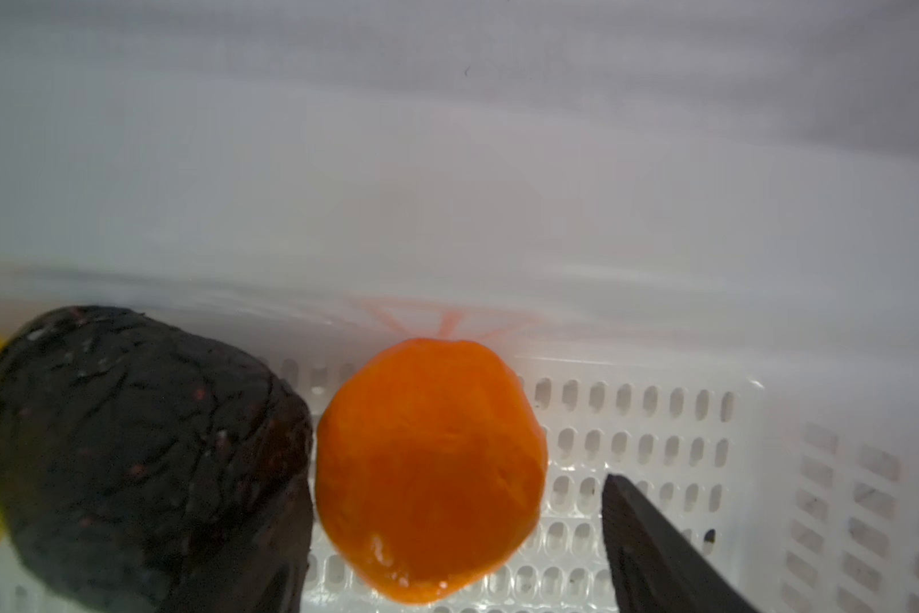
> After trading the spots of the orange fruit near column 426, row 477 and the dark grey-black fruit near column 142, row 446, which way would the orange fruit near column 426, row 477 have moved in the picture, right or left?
left
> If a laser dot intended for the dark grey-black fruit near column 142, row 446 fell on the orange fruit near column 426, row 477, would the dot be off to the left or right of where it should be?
right
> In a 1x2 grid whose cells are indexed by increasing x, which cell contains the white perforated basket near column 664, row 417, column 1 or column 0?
column 1
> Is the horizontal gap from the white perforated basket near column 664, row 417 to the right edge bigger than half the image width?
no
